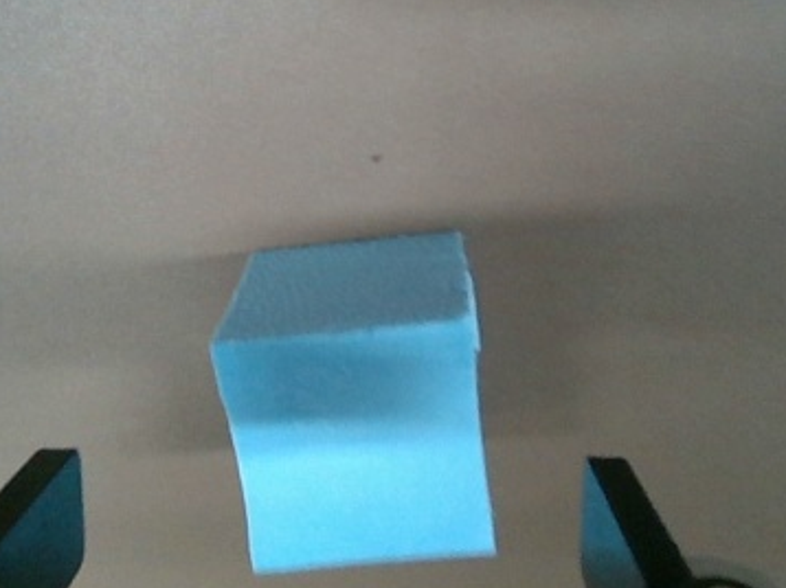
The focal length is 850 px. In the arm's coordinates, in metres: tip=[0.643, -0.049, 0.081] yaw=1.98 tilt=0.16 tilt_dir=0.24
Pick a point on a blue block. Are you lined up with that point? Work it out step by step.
Blue block: pixel (354, 406)
Going straight down, the gripper lands at: (342, 439)
Gap right in the picture ≈ 0.003 m
Gap up in the picture ≈ 0.009 m
Picture right, in the arm's axes = (cos(yaw), sin(yaw)) = (cos(1.98), sin(1.98)) = (-0.398, 0.917)
Picture up, in the arm's axes = (-sin(yaw), cos(yaw)) = (-0.917, -0.398)
Move = gap right × picture right + gap up × picture up = 0.003 × (-0.398, 0.917) + 0.009 × (-0.917, -0.398) = (-0.009, -0.001) m
Goal = tip + move = (0.643, -0.049) + (-0.009, -0.001) = (0.634, -0.050) m
Length of the move = √((-0.009)² + (-0.001)²) = 0.009 m
Lined up (within 0.02 m)? 0.009 < 0.02, so yes
